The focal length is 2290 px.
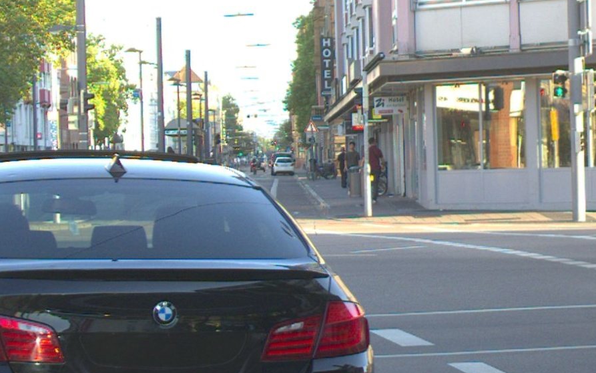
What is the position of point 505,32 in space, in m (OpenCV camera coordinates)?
(4.97, -3.65, 54.73)

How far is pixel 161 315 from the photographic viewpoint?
7.65 m

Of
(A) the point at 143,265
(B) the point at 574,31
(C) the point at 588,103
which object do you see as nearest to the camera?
(A) the point at 143,265

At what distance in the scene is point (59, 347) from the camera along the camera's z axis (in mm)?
7578

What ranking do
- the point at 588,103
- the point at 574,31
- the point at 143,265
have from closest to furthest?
the point at 143,265, the point at 588,103, the point at 574,31

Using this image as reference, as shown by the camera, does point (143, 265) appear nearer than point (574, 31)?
Yes

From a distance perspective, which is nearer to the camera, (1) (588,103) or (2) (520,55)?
(1) (588,103)

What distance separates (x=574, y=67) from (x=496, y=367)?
3801cm

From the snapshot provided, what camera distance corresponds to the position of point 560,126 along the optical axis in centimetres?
5442

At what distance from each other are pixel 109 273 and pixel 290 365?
2.23 ft

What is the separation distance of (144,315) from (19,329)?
1.40ft

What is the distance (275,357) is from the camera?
301 inches

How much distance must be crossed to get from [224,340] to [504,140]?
48365 millimetres

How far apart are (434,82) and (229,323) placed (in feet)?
174

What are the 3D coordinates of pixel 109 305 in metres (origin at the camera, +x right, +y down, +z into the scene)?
(-0.63, 0.39, 7.61)

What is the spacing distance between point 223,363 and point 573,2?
46344 millimetres

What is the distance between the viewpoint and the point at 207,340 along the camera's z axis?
25.1 feet

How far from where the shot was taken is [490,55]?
178ft

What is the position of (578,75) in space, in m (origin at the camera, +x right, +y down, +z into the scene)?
(6.06, -2.38, 49.32)

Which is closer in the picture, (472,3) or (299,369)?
(299,369)

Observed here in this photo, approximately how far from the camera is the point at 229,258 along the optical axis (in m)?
7.71

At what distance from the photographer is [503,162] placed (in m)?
55.7

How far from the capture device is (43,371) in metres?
7.60
